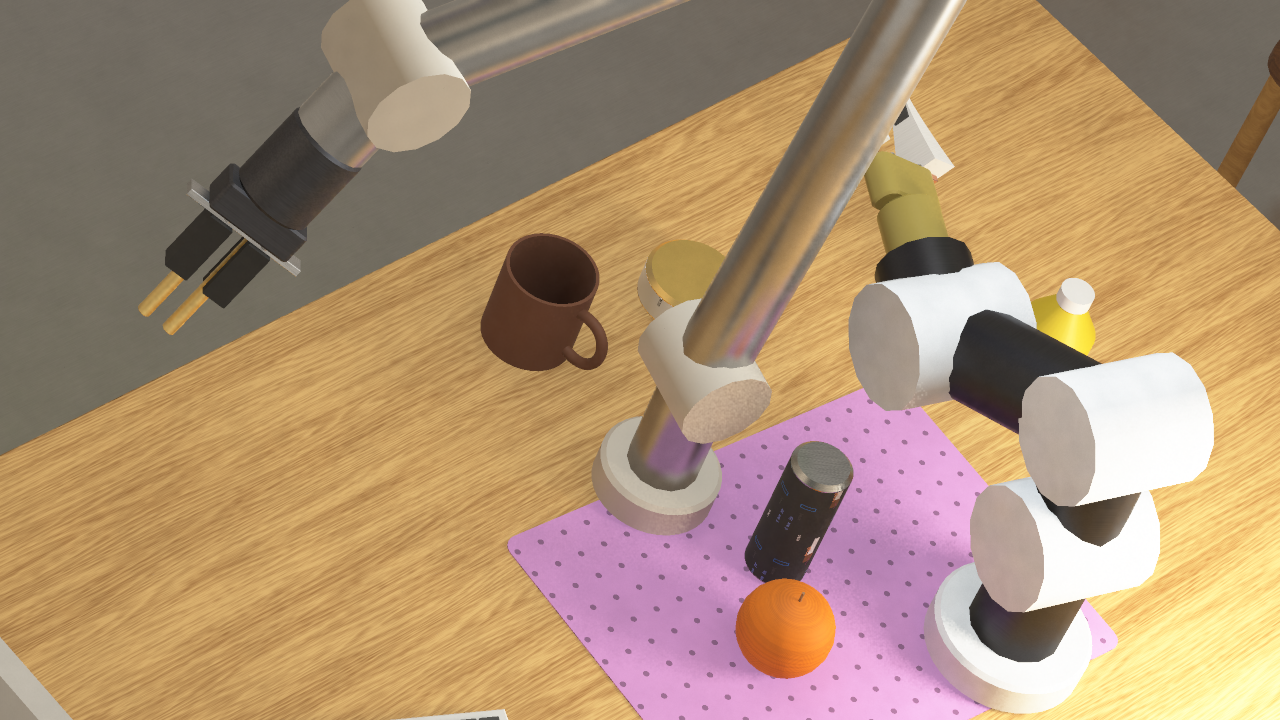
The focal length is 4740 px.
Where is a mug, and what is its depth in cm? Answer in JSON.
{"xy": [543, 305], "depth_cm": 391.1}
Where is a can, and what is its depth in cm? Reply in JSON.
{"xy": [799, 512], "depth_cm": 381.8}
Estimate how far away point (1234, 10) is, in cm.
601.5
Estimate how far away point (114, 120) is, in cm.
533.1
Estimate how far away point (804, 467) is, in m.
3.801
